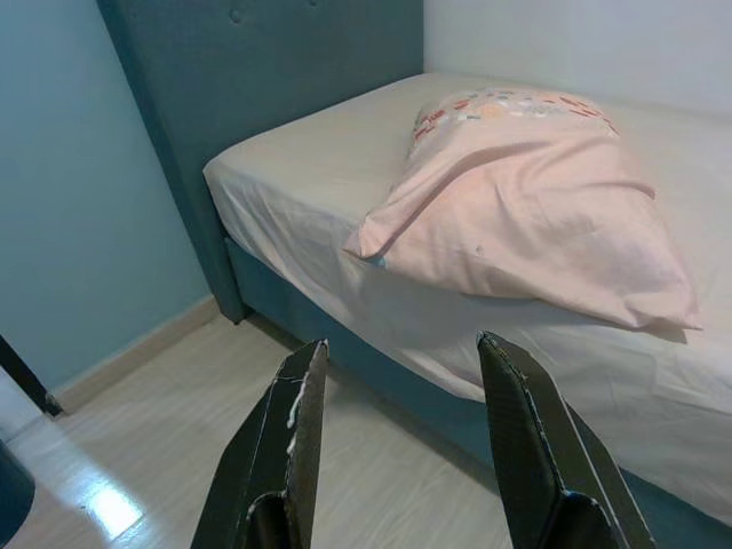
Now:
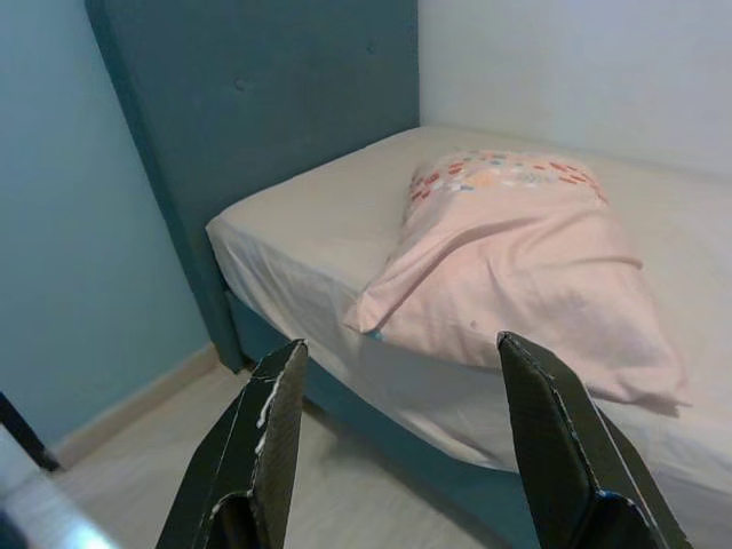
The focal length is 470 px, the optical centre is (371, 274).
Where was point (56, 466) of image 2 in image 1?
[59, 410]
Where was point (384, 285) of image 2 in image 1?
[388, 209]
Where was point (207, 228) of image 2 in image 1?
[205, 171]
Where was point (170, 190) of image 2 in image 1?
[166, 130]
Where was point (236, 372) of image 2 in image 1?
[236, 323]
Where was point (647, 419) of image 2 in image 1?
[656, 344]
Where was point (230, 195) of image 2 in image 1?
[228, 137]
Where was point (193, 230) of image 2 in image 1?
[191, 174]
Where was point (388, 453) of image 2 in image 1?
[389, 397]
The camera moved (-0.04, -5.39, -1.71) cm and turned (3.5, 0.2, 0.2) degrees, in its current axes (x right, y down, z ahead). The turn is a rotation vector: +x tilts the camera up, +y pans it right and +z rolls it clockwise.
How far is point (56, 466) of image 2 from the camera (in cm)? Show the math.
Same point in image 1: (59, 410)
Lens distortion: small
Corrected for the turn = (59, 410) rotated by (-3.5, -0.2, -0.2) degrees = (51, 443)
Shift in y = 443 - 466 = -23 px
Pixels from centre = 443 - 274 = 169 px
Depth = (focal length * move down - pixels from centre * move ahead) / shift = (470 * (-5.39) - 169 * (-1.71)) / (-23) = (-2533.3 - (-288.99)) / (-23) = -2244.31 / (-23) = 97.6 cm
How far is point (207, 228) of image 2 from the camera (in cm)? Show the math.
Same point in image 1: (205, 171)
Lens distortion: small
Corrected for the turn = (205, 171) rotated by (-3.5, -0.2, -0.2) degrees = (205, 201)
Shift in y = 201 - 228 = -27 px
Pixels from centre = 201 - 274 = -73 px
Depth = (focal length * move down - pixels from centre * move ahead) / shift = (470 * (-5.39) - (-73) * (-1.71)) / (-27) = (-2533.3 - 124.83) / (-27) = -2658.13 / (-27) = 98.4 cm
